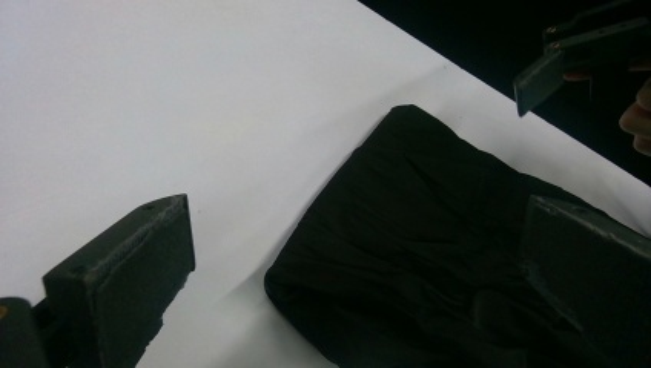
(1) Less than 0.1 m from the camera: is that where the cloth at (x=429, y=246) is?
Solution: no
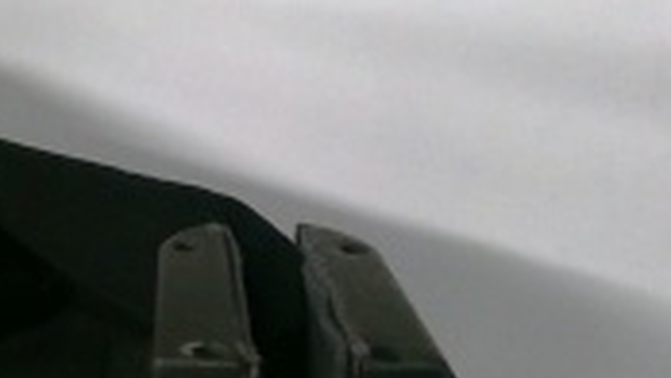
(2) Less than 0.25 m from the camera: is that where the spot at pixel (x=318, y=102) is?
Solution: yes
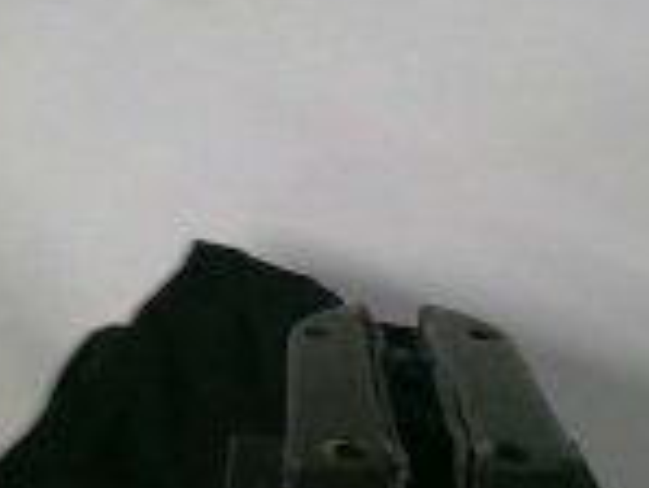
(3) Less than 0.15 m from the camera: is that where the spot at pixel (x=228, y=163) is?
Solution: no
